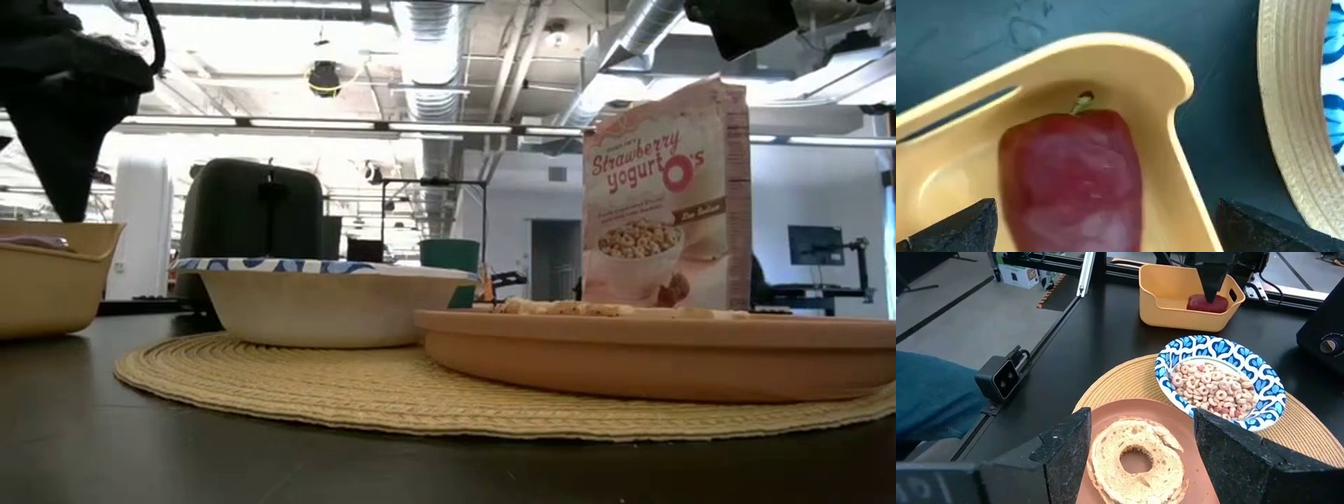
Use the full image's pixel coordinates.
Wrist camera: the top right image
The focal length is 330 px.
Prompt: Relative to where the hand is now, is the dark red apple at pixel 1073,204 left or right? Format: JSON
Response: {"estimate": "left"}

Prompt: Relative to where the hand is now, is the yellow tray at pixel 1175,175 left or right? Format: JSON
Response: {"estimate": "right"}

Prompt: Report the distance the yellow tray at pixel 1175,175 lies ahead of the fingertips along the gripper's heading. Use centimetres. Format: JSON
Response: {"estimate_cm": 2.9}

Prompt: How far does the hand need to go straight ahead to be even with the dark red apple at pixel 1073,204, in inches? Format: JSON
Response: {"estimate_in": 0.5}

